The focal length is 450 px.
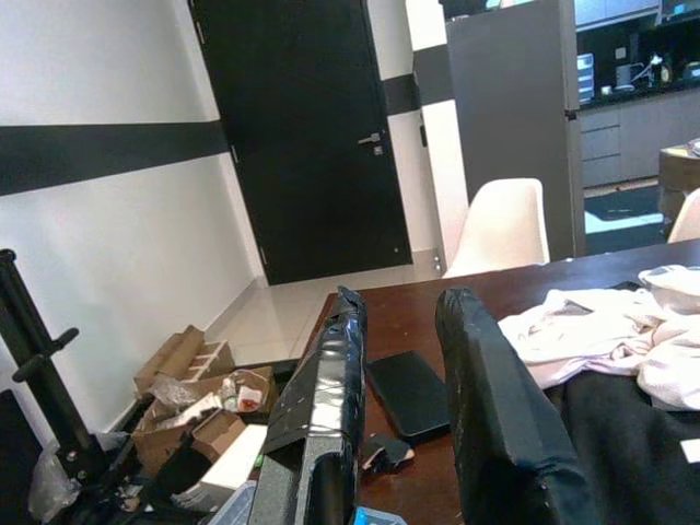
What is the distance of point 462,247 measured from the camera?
4.849 feet

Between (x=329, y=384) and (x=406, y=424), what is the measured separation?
39.5 centimetres

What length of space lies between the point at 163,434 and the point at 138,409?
0.251 metres

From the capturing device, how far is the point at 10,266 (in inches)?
41.42

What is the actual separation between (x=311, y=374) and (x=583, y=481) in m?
0.042

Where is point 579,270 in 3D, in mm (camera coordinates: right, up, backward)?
(367, -17, -722)

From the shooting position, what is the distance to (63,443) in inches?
46.61

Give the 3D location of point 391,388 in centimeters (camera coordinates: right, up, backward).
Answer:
(4.2, -14.6, -50.6)

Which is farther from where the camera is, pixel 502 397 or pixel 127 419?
pixel 127 419

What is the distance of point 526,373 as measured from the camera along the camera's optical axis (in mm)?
74

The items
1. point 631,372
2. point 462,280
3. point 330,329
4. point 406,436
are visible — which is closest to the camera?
point 330,329

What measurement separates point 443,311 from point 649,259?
0.764 meters

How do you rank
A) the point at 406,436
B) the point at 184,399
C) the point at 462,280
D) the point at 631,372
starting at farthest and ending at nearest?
the point at 184,399, the point at 462,280, the point at 406,436, the point at 631,372

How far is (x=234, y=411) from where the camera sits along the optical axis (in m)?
1.352

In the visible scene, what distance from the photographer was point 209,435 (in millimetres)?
1256

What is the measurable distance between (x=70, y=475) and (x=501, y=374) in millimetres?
1487

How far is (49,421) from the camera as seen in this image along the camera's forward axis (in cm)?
115.2

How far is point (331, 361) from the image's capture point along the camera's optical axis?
0.255 ft

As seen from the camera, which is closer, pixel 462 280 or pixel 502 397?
pixel 502 397

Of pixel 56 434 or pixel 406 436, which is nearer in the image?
pixel 406 436

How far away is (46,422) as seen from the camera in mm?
1275

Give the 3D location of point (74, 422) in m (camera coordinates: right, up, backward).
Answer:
(-0.754, -0.438, -1.191)

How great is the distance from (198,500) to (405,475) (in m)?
0.885
